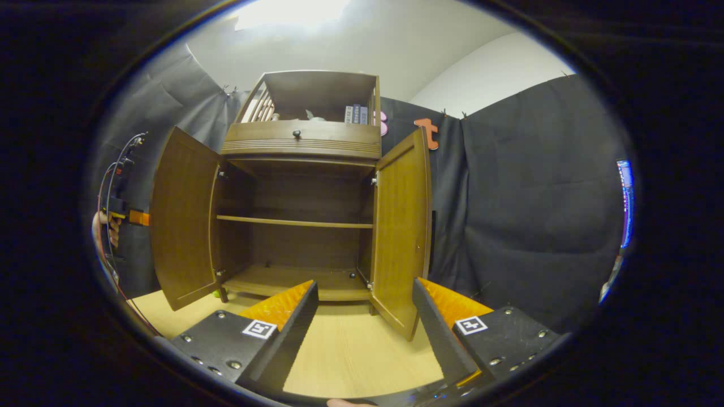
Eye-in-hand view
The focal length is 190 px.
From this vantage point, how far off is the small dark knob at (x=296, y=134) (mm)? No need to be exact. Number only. 500
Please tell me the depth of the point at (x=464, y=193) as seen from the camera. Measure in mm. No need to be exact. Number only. 1056
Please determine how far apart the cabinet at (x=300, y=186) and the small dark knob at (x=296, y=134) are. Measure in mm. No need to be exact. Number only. 388
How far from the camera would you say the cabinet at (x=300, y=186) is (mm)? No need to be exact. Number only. 845
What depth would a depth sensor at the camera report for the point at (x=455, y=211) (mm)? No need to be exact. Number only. 1048
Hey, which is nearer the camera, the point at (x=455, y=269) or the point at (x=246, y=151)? point at (x=246, y=151)
